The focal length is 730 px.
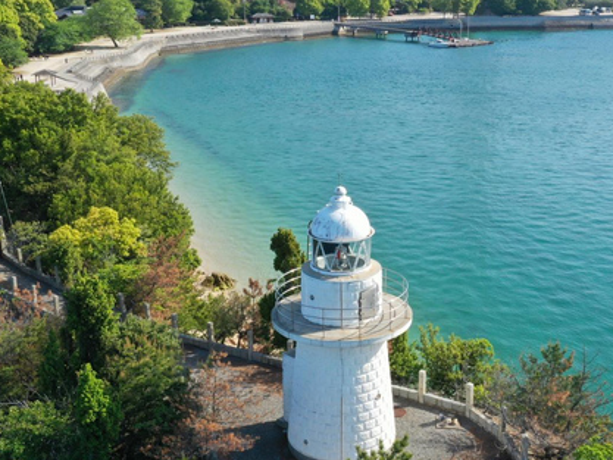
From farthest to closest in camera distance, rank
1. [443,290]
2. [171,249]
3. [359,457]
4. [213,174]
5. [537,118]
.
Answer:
[537,118], [213,174], [443,290], [171,249], [359,457]

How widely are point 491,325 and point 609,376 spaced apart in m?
5.28

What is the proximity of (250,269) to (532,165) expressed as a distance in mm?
27022

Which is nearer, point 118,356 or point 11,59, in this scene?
point 118,356

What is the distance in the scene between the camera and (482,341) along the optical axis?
2277 centimetres

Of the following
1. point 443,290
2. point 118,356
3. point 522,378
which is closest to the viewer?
point 118,356

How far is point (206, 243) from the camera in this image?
38.1 m

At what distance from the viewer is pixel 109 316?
1611 cm

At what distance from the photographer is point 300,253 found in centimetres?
2233

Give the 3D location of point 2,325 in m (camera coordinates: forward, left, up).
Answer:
(21.44, 8.71, -2.74)

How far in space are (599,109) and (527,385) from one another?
2273 inches

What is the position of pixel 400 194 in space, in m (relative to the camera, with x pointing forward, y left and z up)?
(46.71, -6.11, 2.28)

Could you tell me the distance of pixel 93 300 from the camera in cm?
1592

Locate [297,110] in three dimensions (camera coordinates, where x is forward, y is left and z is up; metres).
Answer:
(72.11, 0.82, 11.79)

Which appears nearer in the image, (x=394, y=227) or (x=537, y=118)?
(x=394, y=227)

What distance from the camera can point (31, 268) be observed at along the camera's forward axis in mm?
27569

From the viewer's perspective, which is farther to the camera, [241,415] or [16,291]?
[16,291]

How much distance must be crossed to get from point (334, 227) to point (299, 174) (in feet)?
119

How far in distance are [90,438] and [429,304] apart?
19.3 m

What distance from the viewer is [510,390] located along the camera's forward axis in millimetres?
17793

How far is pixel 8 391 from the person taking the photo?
1935 centimetres

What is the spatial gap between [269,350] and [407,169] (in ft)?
106

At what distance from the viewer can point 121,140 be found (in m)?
40.4
